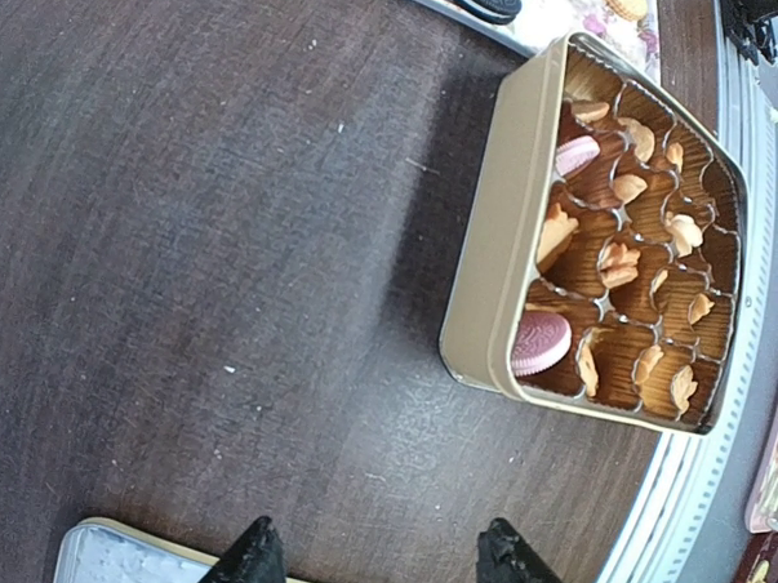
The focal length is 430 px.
Q: Could you tell me the side and height adjustment to line the gripper up with the pink cookie located at (x=543, y=334) (cm)?
A: right 7.1 centimeters, up 0.5 centimeters
